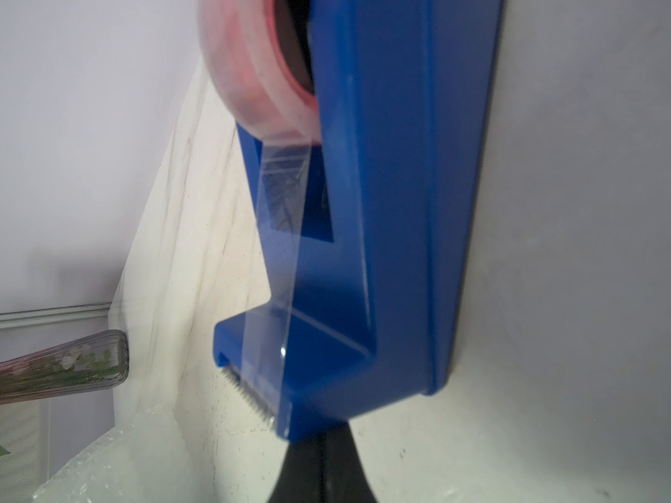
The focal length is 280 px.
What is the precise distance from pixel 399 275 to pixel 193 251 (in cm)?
26.9

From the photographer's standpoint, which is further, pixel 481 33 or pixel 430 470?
pixel 430 470

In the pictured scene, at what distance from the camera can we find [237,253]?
221 millimetres

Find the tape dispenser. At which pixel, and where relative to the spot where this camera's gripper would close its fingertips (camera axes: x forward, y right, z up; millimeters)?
[401, 261], offset (-20, 23, 47)

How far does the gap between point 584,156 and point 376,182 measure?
0.060m

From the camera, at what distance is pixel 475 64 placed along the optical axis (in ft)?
0.271

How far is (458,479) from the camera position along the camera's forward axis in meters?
0.105

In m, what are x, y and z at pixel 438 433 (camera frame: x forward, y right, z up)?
(0.110, 0.038, -0.064)

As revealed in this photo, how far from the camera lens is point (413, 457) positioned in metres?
0.117

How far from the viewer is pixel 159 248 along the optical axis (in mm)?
381

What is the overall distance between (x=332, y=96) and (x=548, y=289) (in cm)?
7.9

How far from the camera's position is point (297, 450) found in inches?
2.71

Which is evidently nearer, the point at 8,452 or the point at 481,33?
the point at 481,33

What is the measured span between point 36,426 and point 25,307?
0.899 feet

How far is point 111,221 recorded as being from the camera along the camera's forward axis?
49.0 cm

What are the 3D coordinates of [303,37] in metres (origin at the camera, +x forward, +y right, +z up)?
(0.061, -0.007, 0.044)

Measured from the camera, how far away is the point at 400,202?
71mm

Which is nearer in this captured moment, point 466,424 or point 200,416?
point 466,424
